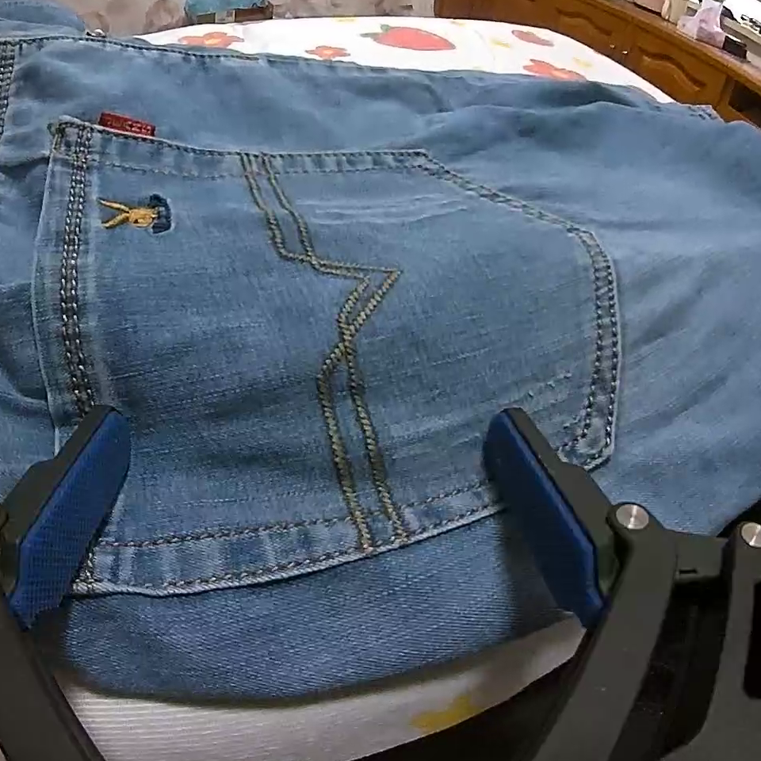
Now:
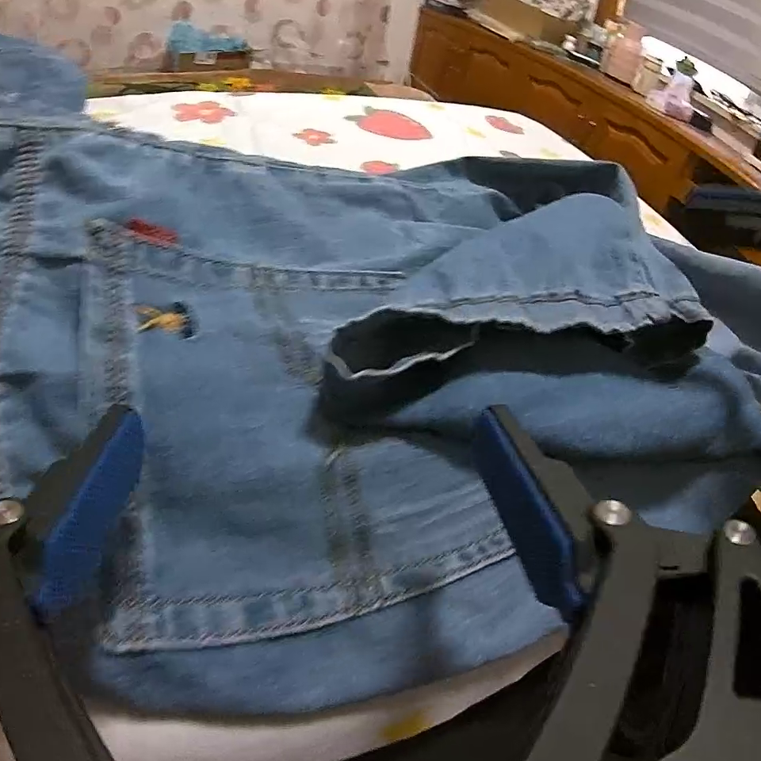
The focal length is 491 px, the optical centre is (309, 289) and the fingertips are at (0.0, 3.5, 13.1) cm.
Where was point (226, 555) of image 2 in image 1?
[203, 480]
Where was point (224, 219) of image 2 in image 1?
[215, 112]
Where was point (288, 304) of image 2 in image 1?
[285, 188]
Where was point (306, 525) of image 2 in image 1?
[304, 447]
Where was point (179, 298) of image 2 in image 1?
[155, 191]
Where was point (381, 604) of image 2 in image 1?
[403, 541]
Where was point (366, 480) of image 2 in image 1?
[379, 389]
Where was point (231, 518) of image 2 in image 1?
[209, 440]
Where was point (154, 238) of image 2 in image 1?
[128, 131]
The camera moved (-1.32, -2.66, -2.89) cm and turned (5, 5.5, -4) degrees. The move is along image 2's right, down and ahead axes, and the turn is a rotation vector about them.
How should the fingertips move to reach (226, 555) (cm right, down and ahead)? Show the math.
Same point in image 1: (203, 480)
Lens distortion: significant, but it mostly cancels in the depth
With the camera's turn undone = (203, 480) rotated by (-5, -5.5, 4) degrees = (132, 527)
Shift in x = 132 - 226 = -94 px
Pixels from centre = 132 - 309 = -177 px
Depth = (focal length * move right - pixels from centre * move ahead) / shift = (491 * (-1.32) - (-177) * (-2.89)) / (-94) = (-648.12 - 511.53) / (-94) = -1159.65 / (-94) = 12.3 cm
Right of the camera: about -2.4 cm
Down from the camera: about 7.5 cm
Offset = (right, down, depth) - fingertips = (-2.4, 7.5, 12.3) - (0.0, 3.5, 13.1) = (-2.4, 4.0, -0.8) cm
Is that point where the fingertips would close? no
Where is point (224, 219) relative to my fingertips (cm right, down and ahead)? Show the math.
Same point in image 1: (215, 112)
Lens distortion: too large to triangulate
Estimated depth: about 22.3 cm
Right of the camera = (x - centre x) * depth / focal length = (224 - 309) * 22.3 / 491 = -3.9 cm
Down from the camera = (y - centre y) * depth / focal length = (219 - 289) * 22.3 / 491 = -3.2 cm
Offset = (right, down, depth) - fingertips = (-3.9, -3.2, 22.3) - (0.0, 3.5, 13.1) = (-3.9, -6.7, 9.2) cm
Is that point where the fingertips would close? no
